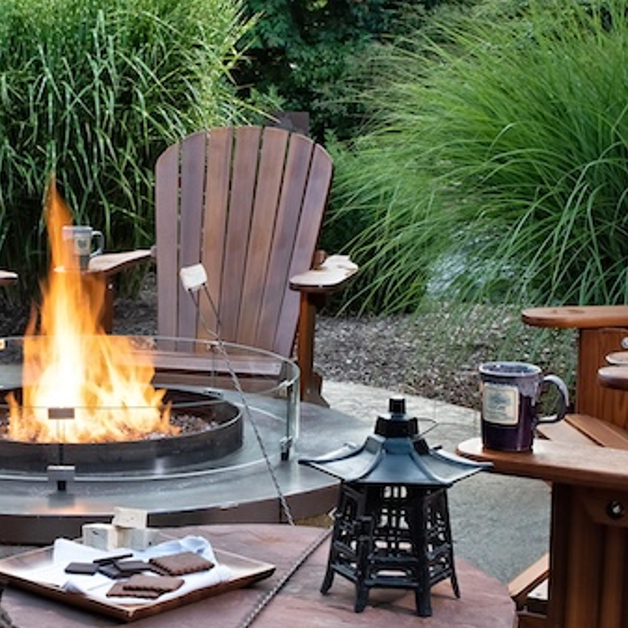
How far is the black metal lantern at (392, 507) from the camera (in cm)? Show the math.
Edges: (393, 396), (392, 589)
Actual size ≈ 25.3 cm
Size in pixels = √((393 − 392)² + (589 − 396)²) = 193 px
Focal length ≈ 1300 px
Distance from the camera = focal length × actual size / size in pixels = 1300 × 25.3 / 193 = 170.4 cm
